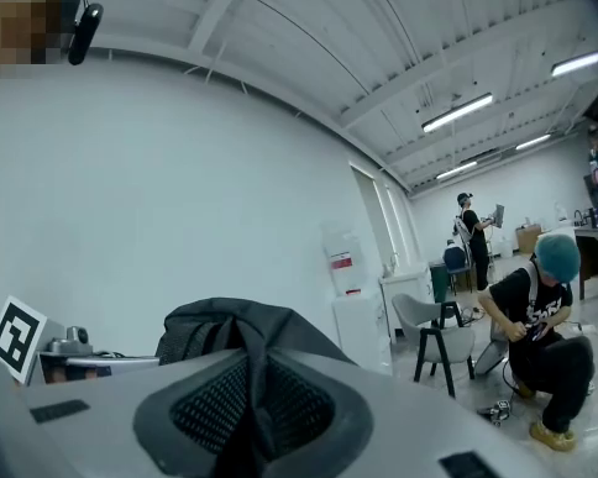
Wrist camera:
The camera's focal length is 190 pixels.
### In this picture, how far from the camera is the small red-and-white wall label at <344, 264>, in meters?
around 1.29 m

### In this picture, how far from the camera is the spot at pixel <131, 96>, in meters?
around 0.65 m

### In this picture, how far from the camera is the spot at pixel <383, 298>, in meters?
around 2.03 m

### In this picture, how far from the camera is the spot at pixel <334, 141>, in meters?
around 2.45 m

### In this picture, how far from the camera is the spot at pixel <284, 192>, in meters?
around 1.33 m

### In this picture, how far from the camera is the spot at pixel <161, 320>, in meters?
around 0.55 m

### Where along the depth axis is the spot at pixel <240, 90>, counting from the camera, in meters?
around 1.35 m

